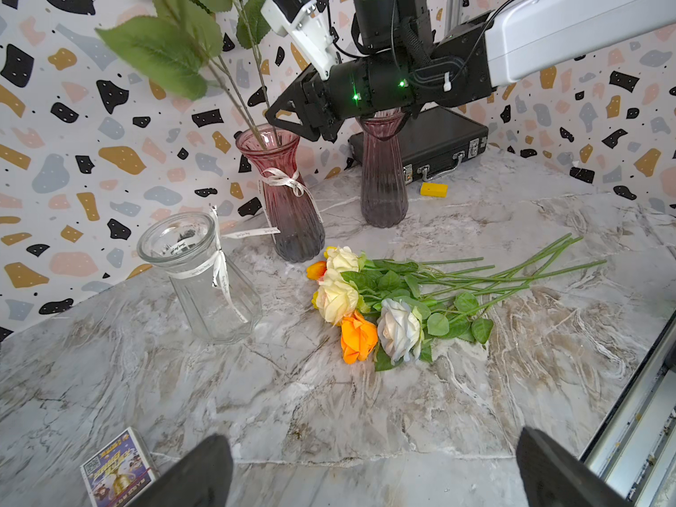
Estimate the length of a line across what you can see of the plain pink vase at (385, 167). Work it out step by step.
True size ≈ 7.5 cm
Edge pixels: (362, 169), (402, 167)
Size in the image = √((402 − 362)² + (169 − 167)²) = 40 px
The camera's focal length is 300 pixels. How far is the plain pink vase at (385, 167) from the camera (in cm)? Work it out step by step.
Distance = focal length × true size / size in the image = 300 × 7.5 / 40 = 56.2 cm
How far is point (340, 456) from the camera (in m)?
0.368
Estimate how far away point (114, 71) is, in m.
0.450
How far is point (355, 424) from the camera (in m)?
0.391
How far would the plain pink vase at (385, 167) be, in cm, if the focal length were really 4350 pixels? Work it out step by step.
Distance = focal length × true size / size in the image = 4350 × 7.5 / 40 = 815.6 cm
